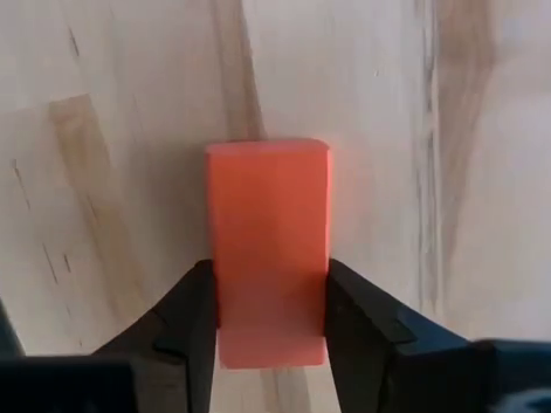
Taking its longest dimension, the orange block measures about 58 millimetres.
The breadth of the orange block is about 27 millimetres.
